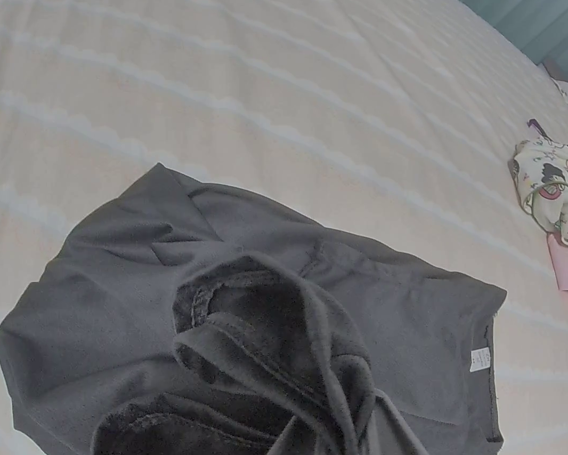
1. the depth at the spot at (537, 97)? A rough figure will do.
57 centimeters
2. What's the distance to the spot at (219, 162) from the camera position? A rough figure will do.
23 centimeters
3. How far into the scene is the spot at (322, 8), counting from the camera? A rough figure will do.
37 centimeters
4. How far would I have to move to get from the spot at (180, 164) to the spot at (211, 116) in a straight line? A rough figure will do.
6 centimeters
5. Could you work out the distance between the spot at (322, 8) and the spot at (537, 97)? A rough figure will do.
73 centimeters
